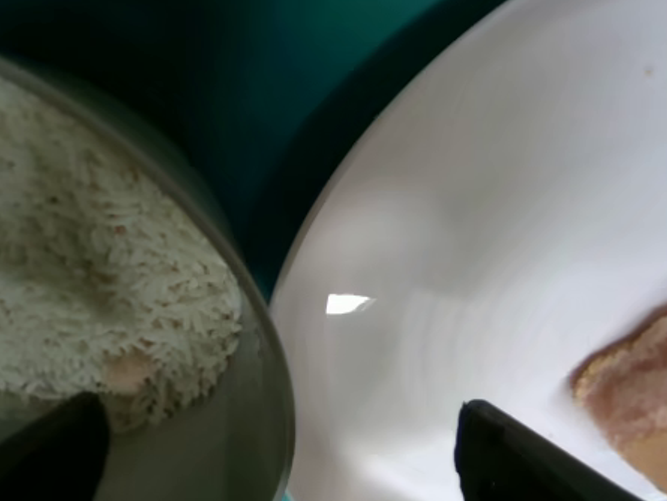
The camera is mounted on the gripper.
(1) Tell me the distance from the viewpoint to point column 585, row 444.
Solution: about 149 mm
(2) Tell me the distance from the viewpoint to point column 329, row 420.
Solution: about 130 mm
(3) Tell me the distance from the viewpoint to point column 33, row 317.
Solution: about 104 mm
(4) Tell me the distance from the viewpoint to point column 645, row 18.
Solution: about 92 mm
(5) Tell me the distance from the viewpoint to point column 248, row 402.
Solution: about 103 mm
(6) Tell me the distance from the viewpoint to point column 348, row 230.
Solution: about 100 mm
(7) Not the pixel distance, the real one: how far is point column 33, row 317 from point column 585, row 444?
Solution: about 153 mm
